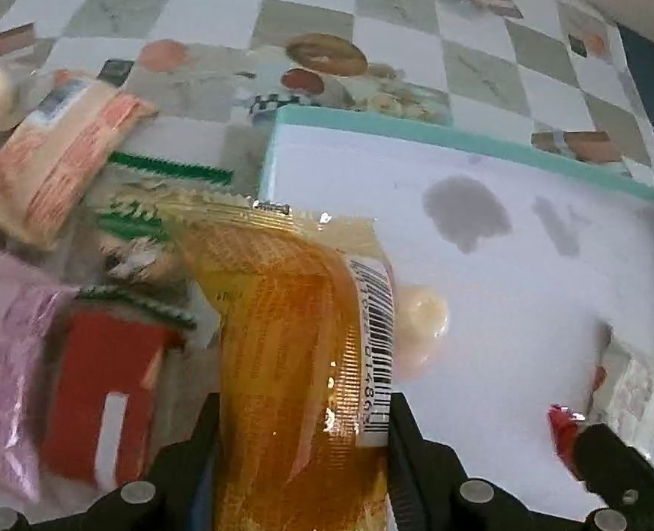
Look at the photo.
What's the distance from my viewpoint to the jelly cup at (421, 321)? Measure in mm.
About 182 mm

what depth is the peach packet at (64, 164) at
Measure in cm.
About 18.5 cm

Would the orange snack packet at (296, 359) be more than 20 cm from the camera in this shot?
No

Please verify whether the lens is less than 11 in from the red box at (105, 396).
Yes

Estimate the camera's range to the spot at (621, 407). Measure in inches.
About 8.2 in

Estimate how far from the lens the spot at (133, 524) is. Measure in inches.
About 2.4 in

